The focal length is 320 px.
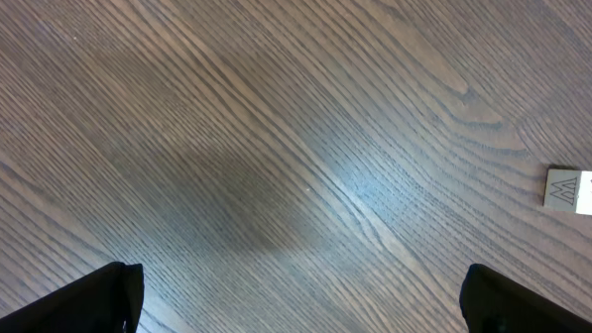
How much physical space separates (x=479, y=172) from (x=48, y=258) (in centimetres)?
33.7

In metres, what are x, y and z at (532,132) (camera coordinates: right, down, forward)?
(0.190, -0.027, 0.259)

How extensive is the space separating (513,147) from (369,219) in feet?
0.426

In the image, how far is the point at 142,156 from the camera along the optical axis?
0.774ft

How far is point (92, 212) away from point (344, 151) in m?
0.194

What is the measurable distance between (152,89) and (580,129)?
1.110ft

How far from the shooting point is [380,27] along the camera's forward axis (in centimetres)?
24.9

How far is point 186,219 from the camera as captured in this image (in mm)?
239

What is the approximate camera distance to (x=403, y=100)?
0.251m

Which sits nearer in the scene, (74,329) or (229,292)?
(74,329)

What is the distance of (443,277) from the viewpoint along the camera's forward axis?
0.256 metres

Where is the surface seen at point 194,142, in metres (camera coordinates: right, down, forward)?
(-0.075, -0.018, 0.239)

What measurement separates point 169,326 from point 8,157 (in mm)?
172

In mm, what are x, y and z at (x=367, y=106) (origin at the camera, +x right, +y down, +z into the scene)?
(55, -46, 249)

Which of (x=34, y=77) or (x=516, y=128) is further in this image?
(x=516, y=128)

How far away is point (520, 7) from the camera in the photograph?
0.256 m

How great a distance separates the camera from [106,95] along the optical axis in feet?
0.764

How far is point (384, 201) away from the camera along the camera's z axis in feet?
0.824

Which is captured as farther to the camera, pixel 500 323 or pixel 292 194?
pixel 292 194

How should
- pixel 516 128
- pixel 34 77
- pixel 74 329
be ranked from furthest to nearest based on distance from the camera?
1. pixel 516 128
2. pixel 34 77
3. pixel 74 329

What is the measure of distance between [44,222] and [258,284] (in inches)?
6.51

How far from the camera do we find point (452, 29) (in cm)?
25.3

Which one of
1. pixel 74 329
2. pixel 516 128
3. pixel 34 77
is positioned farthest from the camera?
pixel 516 128
